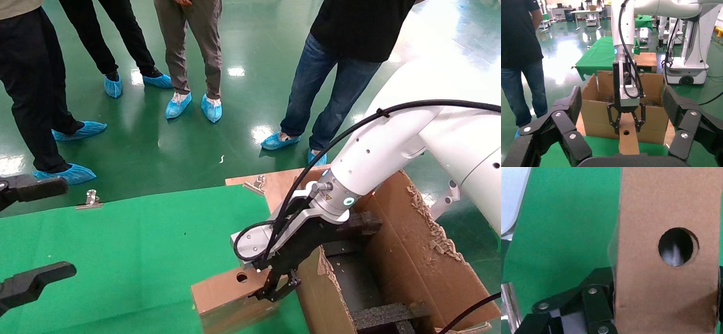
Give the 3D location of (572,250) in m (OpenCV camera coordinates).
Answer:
(-0.057, 0.000, 0.399)

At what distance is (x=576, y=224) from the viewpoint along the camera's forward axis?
0.398 meters

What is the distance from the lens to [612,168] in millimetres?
385

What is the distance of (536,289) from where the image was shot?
0.411 metres

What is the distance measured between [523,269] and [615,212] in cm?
16.8

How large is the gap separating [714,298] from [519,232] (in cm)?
36.0

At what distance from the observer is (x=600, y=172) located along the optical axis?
390 mm

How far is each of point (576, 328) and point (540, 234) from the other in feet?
1.028

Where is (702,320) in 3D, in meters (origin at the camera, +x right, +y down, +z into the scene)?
(0.044, 0.034, 0.117)

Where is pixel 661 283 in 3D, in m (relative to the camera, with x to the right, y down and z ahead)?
(0.024, 0.016, 0.120)

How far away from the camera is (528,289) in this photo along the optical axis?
0.414m

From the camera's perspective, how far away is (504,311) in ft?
1.292

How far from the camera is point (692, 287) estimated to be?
0.118 m

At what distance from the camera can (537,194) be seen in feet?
1.352

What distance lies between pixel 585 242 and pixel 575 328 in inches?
11.14

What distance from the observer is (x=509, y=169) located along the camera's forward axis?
31.16 inches
